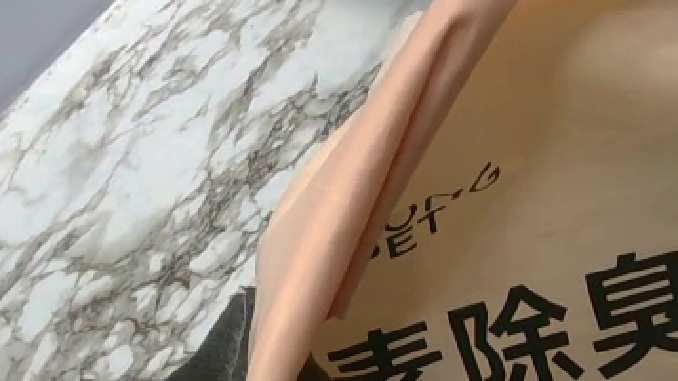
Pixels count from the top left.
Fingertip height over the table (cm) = 21.6
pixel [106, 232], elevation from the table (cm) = 0.0
